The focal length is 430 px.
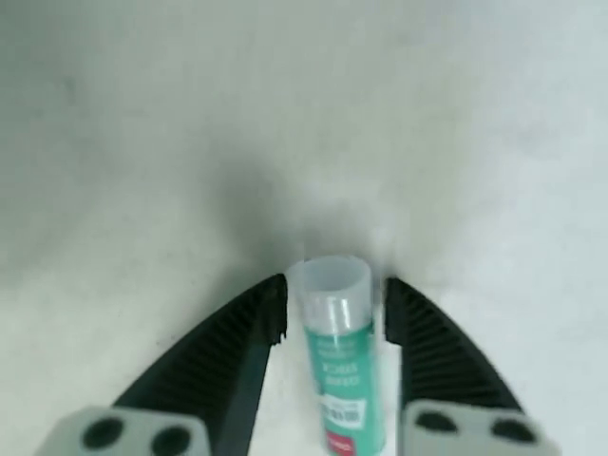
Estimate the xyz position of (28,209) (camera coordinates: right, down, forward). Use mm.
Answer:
(-90, -6, 135)

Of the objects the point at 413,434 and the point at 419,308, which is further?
the point at 419,308

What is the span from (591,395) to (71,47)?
0.675 feet

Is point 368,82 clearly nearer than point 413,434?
No

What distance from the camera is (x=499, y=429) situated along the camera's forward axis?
0.07 m

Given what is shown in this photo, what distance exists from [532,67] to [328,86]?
0.05 metres

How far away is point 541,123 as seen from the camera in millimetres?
119

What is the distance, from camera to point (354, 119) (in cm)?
12.1

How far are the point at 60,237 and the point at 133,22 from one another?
7.1cm

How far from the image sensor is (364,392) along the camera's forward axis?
0.14 m

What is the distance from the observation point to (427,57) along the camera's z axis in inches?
4.47

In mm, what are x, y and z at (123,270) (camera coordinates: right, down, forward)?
(-63, 14, 143)

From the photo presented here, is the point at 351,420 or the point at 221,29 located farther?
the point at 351,420

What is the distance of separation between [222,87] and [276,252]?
0.172ft

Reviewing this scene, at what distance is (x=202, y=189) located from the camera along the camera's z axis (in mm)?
131

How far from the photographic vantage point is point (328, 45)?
113mm

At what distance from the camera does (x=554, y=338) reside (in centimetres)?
14.9
